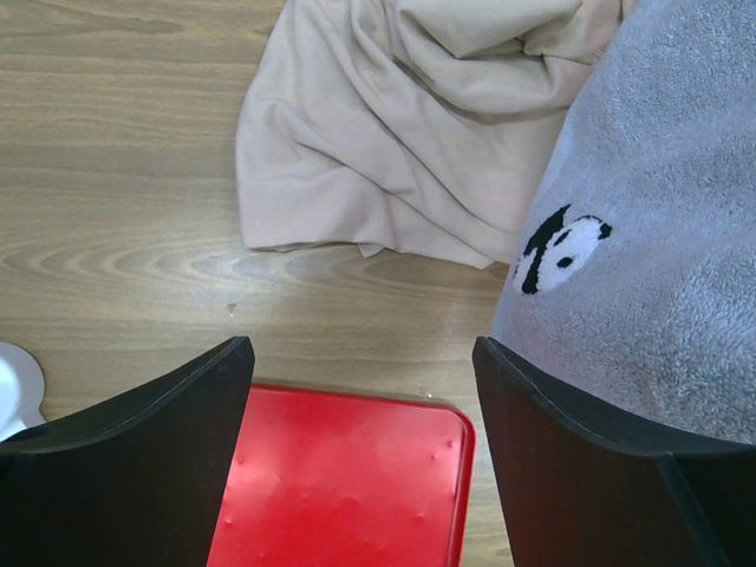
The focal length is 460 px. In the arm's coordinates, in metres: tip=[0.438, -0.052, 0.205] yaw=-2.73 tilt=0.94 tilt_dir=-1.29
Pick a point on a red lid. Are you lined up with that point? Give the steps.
Red lid: pixel (347, 481)
Where the gripper would land if lowered straight down: (326, 328)
Offset right in the picture ≈ 0.016 m
Offset up in the picture ≈ -0.109 m
Picture right, in the arm's axes = (cos(yaw), sin(yaw)) = (cos(-2.73), sin(-2.73)) = (-0.916, -0.400)
Picture up, in the arm's axes = (-sin(yaw), cos(yaw)) = (0.400, -0.916)
Move = offset right * picture right + offset up * picture up = 0.016 * (-0.916, -0.400) + (-0.109) * (0.400, -0.916) = (-0.058, 0.093) m
New position = tip + move = (0.438, -0.052) + (-0.058, 0.093) = (0.380, 0.041) m
Distance to move = sqrt((-0.058)^2 + 0.093^2) = 0.110 m
Lined up (within 0.02 m)? 0.110 >= 0.02, so no
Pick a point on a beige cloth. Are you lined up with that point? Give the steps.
Beige cloth: pixel (399, 123)
Where the gripper would land if lowered straight down: (326, 328)
Offset right in the picture ≈ 0.045 m
Offset up in the picture ≈ 0.138 m
Picture right, in the arm's axes = (cos(yaw), sin(yaw)) = (cos(-2.73), sin(-2.73)) = (-0.916, -0.400)
Picture up, in the arm's axes = (-sin(yaw), cos(yaw)) = (0.400, -0.916)
Move = offset right * picture right + offset up * picture up = 0.045 * (-0.916, -0.400) + 0.138 * (0.400, -0.916) = (0.014, -0.144) m
New position = tip + move = (0.438, -0.052) + (0.014, -0.144) = (0.452, -0.196) m
Distance to move = sqrt(0.014^2 + (-0.144)^2) = 0.145 m
Lined up (within 0.02 m)? 0.145 >= 0.02, so no
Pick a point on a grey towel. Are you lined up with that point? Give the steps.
Grey towel: pixel (629, 298)
Where the gripper would land if lowered straight down: (326, 328)
Offset right in the picture ≈ 0.080 m
Offset up in the picture ≈ 0.015 m
Picture right, in the arm's axes = (cos(yaw), sin(yaw)) = (cos(-2.73), sin(-2.73)) = (-0.916, -0.400)
Picture up, in the arm's axes = (-sin(yaw), cos(yaw)) = (0.400, -0.916)
Move = offset right * picture right + offset up * picture up = 0.080 * (-0.916, -0.400) + 0.015 * (0.400, -0.916) = (-0.067, -0.046) m
New position = tip + move = (0.438, -0.052) + (-0.067, -0.046) = (0.371, -0.098) m
Distance to move = sqrt((-0.067)^2 + (-0.046)^2) = 0.081 m
Lined up (within 0.02 m)? 0.081 >= 0.02, so no
